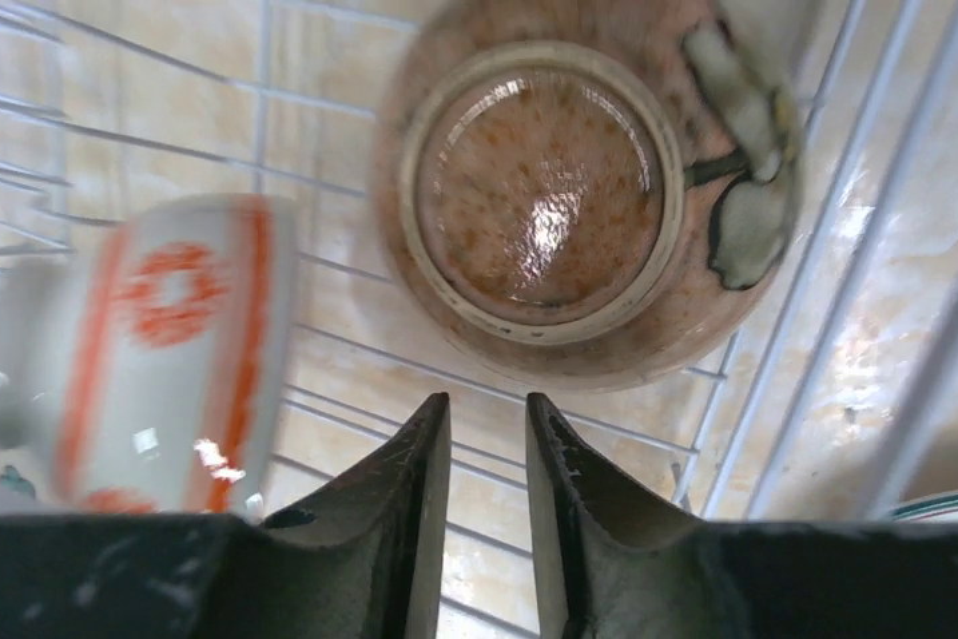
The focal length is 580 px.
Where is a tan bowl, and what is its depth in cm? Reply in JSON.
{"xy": [584, 179], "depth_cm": 12.8}
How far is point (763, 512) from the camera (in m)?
0.23
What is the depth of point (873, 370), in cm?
20.2
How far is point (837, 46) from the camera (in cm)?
17.9
